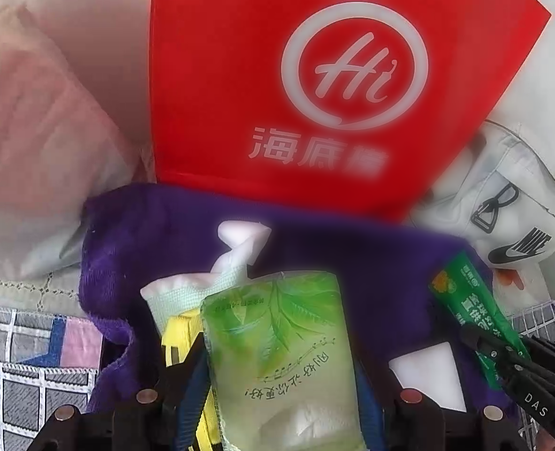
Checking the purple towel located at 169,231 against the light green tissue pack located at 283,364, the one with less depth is the light green tissue pack.
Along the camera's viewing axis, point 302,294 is 4 inches out.
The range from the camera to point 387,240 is 10 inches.
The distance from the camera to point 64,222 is 6 inches.
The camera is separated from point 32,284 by 7 inches.
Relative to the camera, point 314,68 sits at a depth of 6 inches.
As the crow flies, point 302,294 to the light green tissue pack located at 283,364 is 1 inch.
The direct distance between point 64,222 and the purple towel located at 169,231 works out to 3 inches.
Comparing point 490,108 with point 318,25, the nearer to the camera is point 318,25.
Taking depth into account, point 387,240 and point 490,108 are 6 inches apart.
